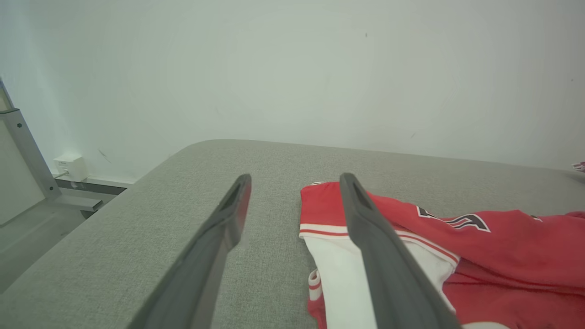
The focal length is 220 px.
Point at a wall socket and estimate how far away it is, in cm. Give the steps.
Position in the image: (70, 162)
Edge pixels: (66, 154), (76, 181)
Apparent span = sqrt((76 - 66)^2 + (181 - 154)^2) = 29 px
Real span ≈ 10.9 cm
Depth = focal length * real span / apparent span = 220 * 10.9 / 29 = 82.7 cm
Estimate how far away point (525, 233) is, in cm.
21.5
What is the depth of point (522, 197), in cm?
34.7
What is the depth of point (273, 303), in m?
0.201
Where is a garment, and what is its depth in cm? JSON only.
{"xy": [510, 250], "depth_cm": 20.7}
